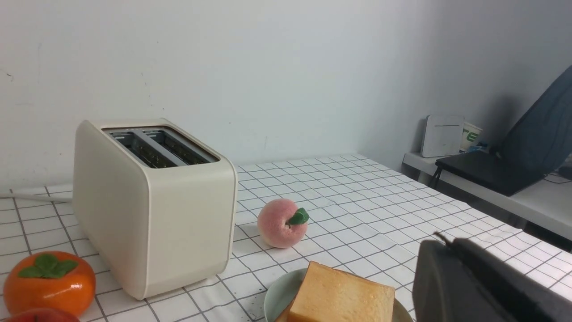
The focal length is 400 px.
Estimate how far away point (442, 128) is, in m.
1.373
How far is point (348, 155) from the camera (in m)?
1.176
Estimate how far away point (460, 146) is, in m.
1.473
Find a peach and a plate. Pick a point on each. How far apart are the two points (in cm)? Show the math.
Peach: pixel (283, 218), depth ≈ 61.1 cm
Plate: pixel (283, 291), depth ≈ 51.4 cm
Gap in the image plane ≈ 8.0 cm
Depth gap = 61.1 − 51.4 = 9.7 cm
Total distance = √(gap in the image plane² + depth gap²) = √(8.0² + 9.7²) = 12.6 cm
